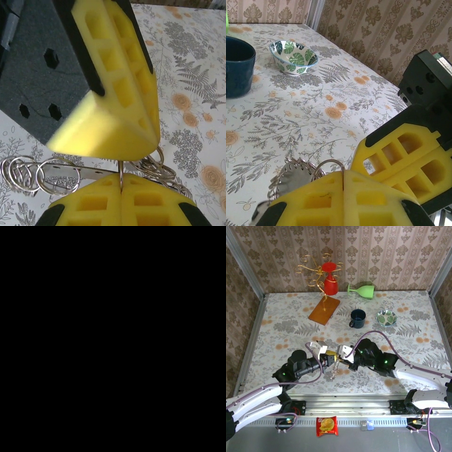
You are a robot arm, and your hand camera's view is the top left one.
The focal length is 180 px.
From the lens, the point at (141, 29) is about 0.465 m away.
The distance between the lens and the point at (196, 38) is 0.490 m.
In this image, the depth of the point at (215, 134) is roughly 0.326 m.
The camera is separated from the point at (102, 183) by 0.079 m.
